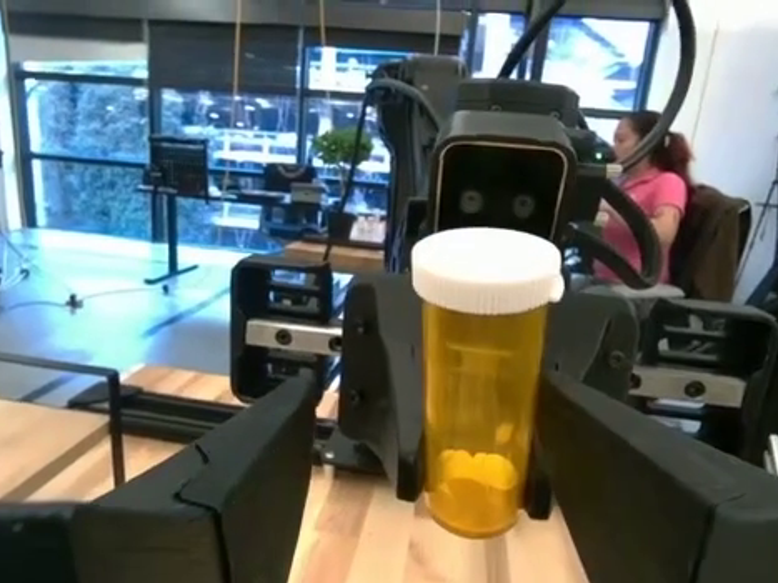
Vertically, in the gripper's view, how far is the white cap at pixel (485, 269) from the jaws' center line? Up: 29mm
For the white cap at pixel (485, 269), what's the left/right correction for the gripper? Right: 10mm
